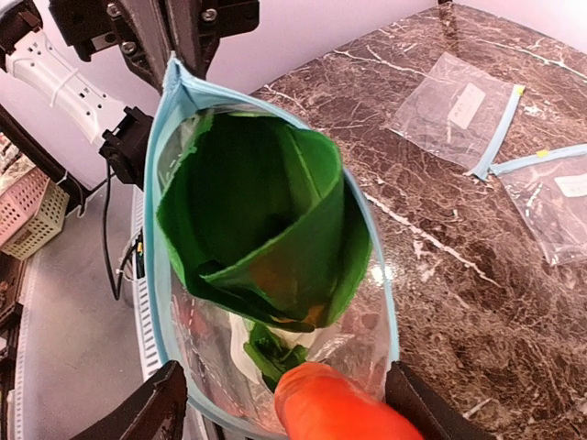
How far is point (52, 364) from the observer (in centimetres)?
37.7

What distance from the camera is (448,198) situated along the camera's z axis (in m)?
0.30

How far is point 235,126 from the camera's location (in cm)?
8.7

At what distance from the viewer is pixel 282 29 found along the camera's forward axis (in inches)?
21.79

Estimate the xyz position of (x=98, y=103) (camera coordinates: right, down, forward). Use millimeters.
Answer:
(-246, -155, 345)

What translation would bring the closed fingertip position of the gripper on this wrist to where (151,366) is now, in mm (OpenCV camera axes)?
(-153, 115, 219)

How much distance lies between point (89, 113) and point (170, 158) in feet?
1.18

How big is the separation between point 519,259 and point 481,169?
11.3 cm

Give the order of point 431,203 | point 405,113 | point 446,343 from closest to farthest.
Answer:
point 446,343
point 431,203
point 405,113

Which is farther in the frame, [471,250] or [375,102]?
[375,102]

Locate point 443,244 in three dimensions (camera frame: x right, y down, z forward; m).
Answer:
(0.150, 0.022, 0.271)

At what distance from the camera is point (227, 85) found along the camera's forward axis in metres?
0.60

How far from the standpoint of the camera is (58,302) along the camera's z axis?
18.02 inches

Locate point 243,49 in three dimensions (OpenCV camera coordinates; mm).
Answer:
(-82, -337, 556)

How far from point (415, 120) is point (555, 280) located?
247mm

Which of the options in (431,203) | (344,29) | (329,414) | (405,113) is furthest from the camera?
(344,29)

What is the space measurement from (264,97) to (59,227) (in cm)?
54.6

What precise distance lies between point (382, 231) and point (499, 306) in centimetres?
13.8

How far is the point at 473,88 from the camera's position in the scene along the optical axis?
0.35 metres

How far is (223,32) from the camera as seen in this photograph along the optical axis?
13.7cm

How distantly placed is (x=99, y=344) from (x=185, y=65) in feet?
1.39

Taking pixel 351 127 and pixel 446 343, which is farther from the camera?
pixel 351 127

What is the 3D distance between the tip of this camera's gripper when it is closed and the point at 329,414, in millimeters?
26

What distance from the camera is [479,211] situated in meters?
0.27

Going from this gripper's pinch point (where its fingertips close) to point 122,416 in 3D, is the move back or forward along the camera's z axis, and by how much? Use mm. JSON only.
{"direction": "back", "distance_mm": 35}

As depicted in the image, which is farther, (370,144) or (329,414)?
(370,144)

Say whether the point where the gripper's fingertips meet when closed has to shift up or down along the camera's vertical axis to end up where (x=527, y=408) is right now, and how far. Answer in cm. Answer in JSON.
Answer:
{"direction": "down", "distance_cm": 9.3}
